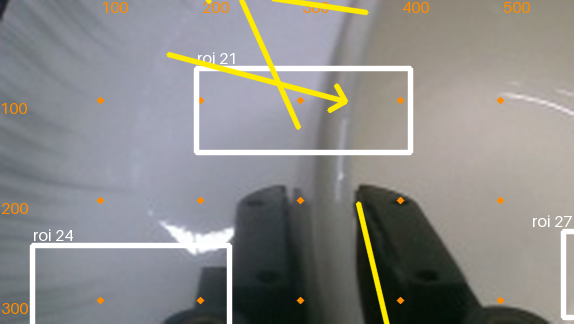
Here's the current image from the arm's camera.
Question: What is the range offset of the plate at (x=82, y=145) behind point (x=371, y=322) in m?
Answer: Approximately 0.03 meters

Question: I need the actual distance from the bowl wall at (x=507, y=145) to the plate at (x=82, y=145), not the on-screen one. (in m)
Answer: Approximately 0.08 meters

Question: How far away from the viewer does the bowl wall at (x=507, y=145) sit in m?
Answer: Approximately 0.12 meters

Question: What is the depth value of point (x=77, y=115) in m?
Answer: Approximately 0.11 meters

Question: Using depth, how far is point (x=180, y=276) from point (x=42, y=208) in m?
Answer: Approximately 0.03 meters

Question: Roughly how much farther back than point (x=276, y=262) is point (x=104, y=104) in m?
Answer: Approximately 0.04 meters

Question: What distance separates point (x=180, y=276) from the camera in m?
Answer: Approximately 0.12 meters

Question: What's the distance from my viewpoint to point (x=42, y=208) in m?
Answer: Approximately 0.10 meters

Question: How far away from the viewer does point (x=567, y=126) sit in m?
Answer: Approximately 0.12 meters

